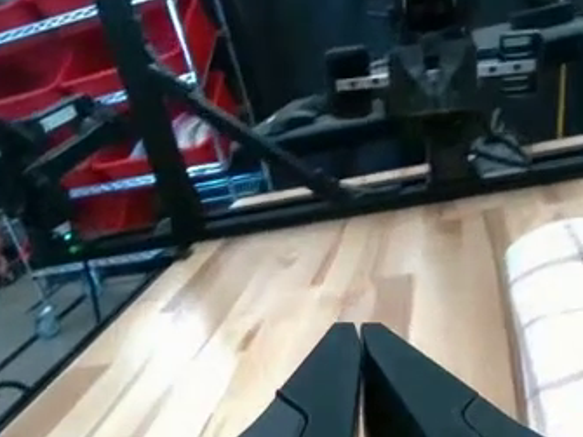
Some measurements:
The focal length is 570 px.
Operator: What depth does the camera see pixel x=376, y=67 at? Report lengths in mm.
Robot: ~534 millimeters.
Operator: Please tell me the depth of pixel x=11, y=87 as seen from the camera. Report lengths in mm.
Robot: ~2335 millimeters.
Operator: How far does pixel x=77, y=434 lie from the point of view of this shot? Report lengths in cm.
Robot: ~41.4 centimeters.
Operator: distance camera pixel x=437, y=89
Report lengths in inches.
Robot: ~18.1 inches.
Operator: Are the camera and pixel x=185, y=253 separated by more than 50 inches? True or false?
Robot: False.
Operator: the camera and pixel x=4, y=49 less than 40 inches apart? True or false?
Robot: False.
